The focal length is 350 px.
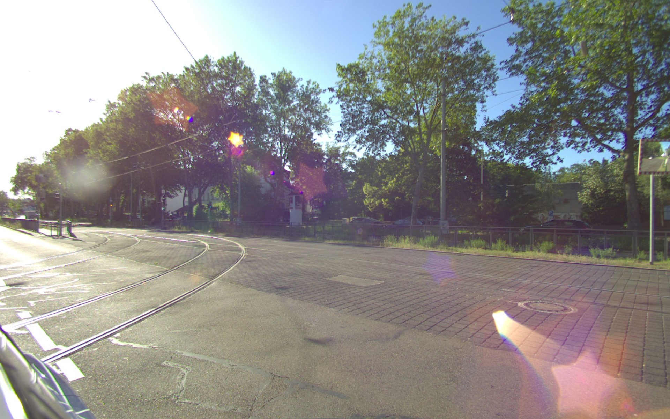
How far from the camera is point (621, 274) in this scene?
800 cm

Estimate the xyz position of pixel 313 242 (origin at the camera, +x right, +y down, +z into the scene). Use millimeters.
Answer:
(-819, 1695, 17753)

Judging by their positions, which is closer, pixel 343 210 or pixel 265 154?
pixel 265 154

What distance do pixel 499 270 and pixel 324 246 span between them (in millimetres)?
8007

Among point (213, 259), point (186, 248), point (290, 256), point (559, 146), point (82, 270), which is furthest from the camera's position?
point (559, 146)

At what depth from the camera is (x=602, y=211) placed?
1292 inches

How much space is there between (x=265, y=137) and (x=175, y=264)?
110ft

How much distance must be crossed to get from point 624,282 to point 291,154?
31894mm

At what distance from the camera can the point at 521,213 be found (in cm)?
2073

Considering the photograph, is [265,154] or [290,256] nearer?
[290,256]

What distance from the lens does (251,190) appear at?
2630 inches

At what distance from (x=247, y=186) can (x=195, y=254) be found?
57031 mm

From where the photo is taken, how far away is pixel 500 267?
29.2 feet

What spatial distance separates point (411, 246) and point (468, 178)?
36003mm

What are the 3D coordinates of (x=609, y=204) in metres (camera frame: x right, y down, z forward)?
(26.02, -0.32, 32.45)

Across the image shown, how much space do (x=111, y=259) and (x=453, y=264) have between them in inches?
406

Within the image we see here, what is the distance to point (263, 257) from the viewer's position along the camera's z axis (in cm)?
1103

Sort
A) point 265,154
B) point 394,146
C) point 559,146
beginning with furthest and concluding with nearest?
point 265,154
point 394,146
point 559,146

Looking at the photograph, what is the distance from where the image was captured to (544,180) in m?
46.5

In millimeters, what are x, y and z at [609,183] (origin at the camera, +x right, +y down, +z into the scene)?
(26396, -2244, 32876)

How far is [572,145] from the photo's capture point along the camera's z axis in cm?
2564

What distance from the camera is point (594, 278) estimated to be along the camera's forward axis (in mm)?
7421

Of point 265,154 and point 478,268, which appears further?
point 265,154
